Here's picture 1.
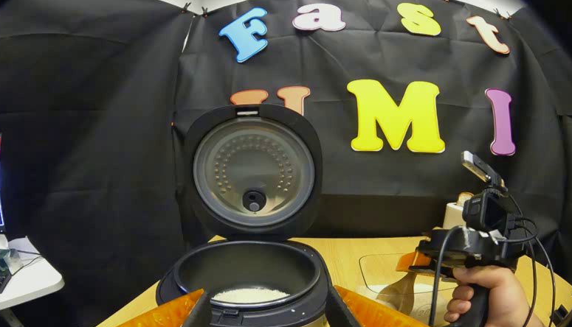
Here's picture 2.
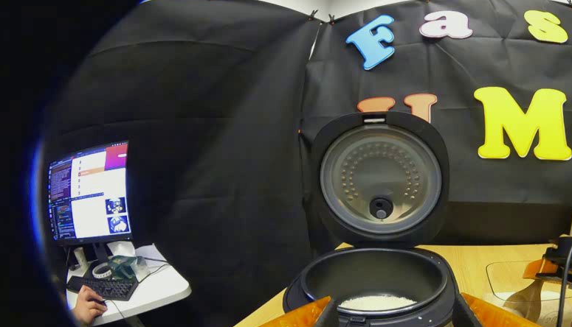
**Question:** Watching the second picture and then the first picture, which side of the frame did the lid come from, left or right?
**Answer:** right

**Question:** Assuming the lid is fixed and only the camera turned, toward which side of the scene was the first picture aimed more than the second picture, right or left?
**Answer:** right

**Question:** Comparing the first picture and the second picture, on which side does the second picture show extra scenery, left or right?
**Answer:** left

